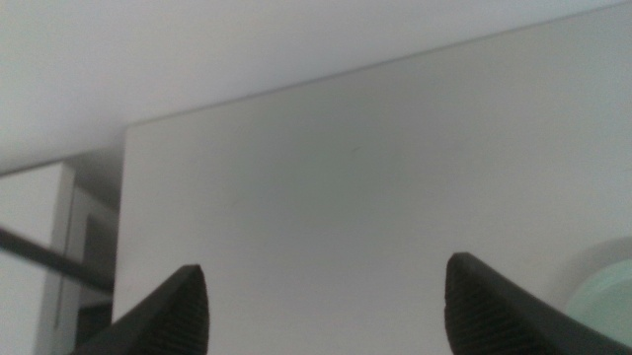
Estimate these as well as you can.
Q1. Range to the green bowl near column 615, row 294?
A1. 37.4 cm.

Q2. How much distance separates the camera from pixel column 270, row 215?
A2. 49.0 cm.

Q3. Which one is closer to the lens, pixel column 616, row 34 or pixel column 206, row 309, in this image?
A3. Pixel column 206, row 309.

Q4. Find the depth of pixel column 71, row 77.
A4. 51.8 cm.

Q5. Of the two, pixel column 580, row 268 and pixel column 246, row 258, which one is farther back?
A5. Pixel column 246, row 258.

